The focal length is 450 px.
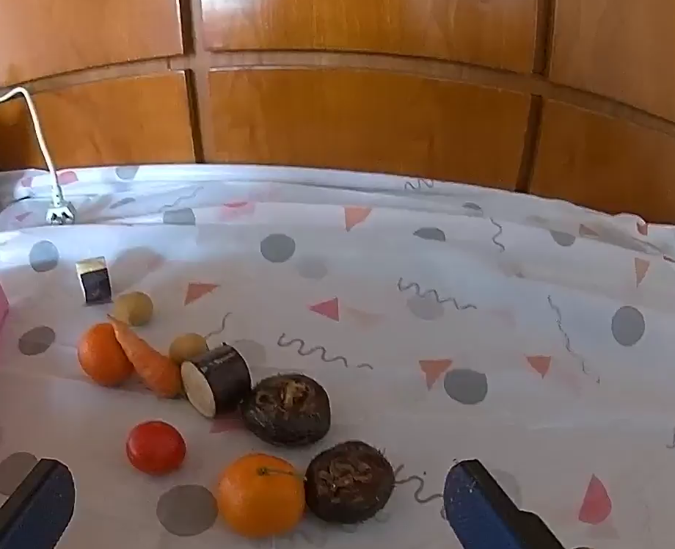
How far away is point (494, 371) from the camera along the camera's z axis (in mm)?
295

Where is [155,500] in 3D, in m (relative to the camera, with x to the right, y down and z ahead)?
(-0.088, 0.112, 0.190)

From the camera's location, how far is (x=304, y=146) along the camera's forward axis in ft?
1.651

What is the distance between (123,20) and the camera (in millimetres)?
416

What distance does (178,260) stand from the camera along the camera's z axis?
0.378 meters

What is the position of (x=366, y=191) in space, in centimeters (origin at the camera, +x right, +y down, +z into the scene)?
(3.4, -9.4, 50.9)

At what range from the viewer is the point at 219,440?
230 mm

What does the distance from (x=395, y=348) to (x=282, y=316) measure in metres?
0.086

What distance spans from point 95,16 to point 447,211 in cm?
45.6

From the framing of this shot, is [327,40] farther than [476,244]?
Yes

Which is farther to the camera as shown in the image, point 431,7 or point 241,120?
point 241,120

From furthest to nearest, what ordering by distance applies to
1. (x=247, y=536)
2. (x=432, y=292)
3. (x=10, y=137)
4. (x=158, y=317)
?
(x=10, y=137) → (x=432, y=292) → (x=158, y=317) → (x=247, y=536)

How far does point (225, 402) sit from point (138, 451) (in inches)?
2.20

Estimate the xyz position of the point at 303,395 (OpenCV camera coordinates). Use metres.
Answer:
(-0.018, 0.064, 0.235)

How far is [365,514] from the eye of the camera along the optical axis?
190 millimetres

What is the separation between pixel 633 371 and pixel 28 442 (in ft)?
1.405

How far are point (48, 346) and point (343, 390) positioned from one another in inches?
8.29

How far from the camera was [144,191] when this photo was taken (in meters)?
0.490

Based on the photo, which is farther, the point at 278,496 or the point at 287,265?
the point at 287,265

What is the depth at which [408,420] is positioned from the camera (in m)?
0.255

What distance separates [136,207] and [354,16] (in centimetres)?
31.5

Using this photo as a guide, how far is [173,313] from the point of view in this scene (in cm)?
32.1

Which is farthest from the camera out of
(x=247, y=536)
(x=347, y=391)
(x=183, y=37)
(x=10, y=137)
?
(x=10, y=137)
